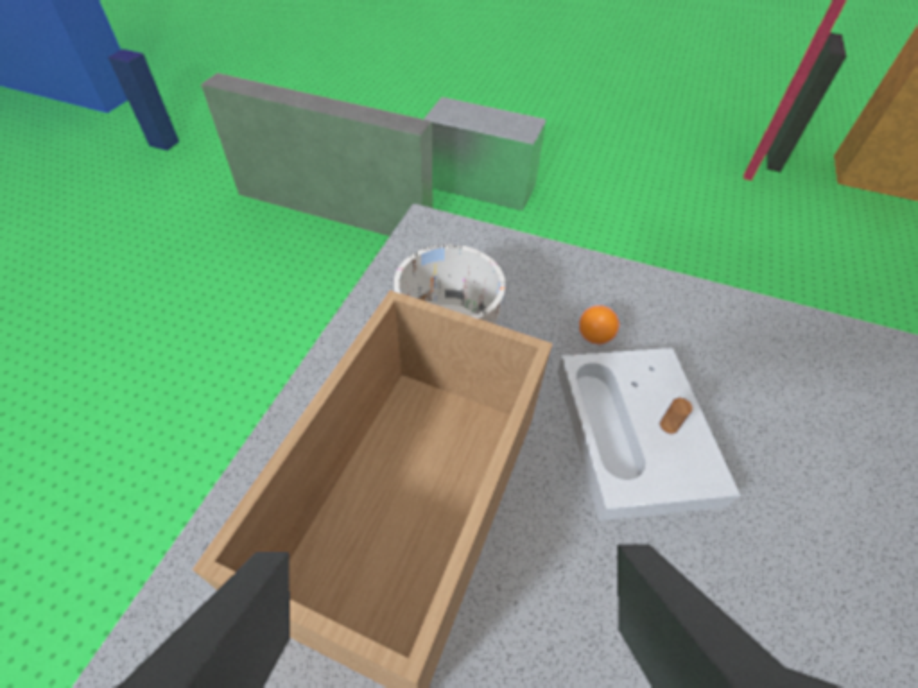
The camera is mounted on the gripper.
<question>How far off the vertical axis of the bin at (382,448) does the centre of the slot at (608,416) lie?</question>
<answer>139 mm</answer>
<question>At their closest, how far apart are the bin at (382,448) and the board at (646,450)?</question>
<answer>27 mm</answer>
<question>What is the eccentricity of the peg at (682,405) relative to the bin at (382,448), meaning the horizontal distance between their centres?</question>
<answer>173 mm</answer>
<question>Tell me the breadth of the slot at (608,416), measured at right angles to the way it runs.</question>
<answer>28 mm</answer>
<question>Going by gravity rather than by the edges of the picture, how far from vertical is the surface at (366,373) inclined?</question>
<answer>0 degrees</answer>
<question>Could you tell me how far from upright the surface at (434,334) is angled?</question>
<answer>0 degrees</answer>
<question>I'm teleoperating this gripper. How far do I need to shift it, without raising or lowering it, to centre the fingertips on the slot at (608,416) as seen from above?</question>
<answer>184 mm</answer>
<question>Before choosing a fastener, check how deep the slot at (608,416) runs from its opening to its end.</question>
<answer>17 mm</answer>
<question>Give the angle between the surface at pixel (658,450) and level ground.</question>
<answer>0 degrees</answer>
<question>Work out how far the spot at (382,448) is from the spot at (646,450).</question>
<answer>166 mm</answer>
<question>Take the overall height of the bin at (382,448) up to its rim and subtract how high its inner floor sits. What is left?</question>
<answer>78 mm</answer>
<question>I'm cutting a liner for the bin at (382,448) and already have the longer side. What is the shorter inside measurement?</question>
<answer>90 mm</answer>
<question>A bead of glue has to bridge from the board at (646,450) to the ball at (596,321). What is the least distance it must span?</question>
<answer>15 mm</answer>
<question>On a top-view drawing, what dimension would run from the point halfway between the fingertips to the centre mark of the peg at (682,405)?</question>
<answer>204 mm</answer>
